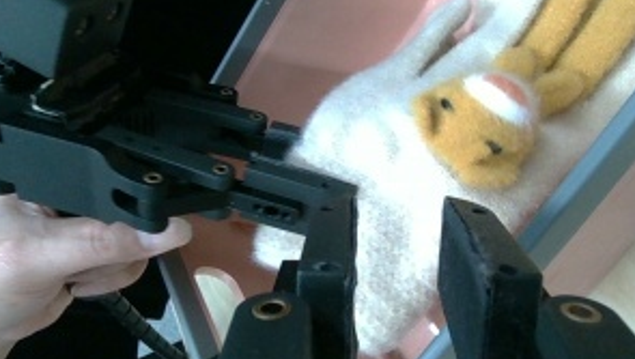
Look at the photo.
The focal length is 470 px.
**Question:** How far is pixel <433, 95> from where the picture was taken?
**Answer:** Somewhere near 16.0cm.

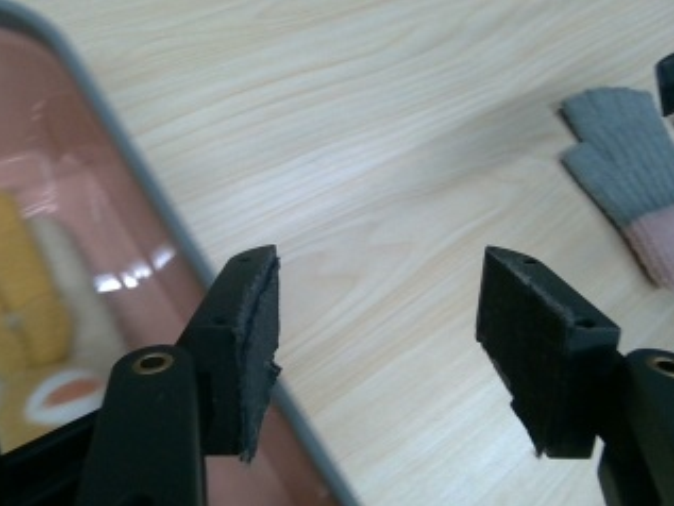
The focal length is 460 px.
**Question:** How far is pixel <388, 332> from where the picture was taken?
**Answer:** Somewhere near 25.3cm.

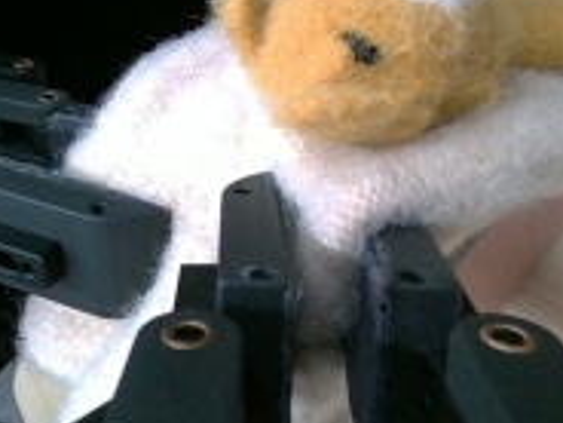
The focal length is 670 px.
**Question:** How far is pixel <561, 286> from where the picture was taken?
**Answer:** Somewhere near 30.4cm.

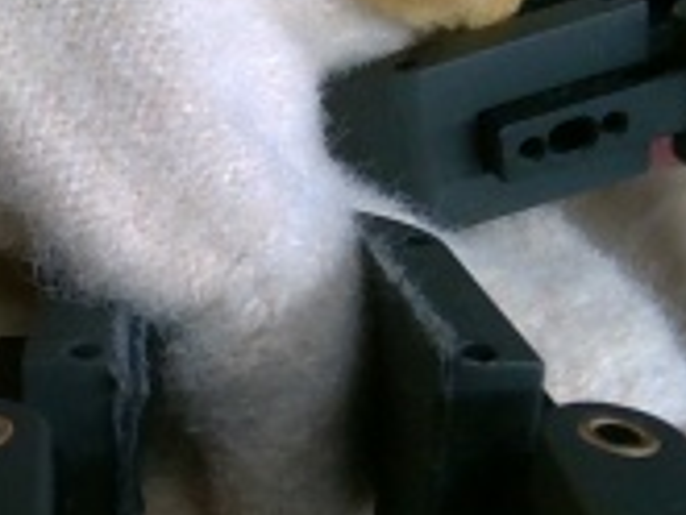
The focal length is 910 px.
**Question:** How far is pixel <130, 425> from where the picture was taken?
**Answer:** Somewhere near 7.5cm.

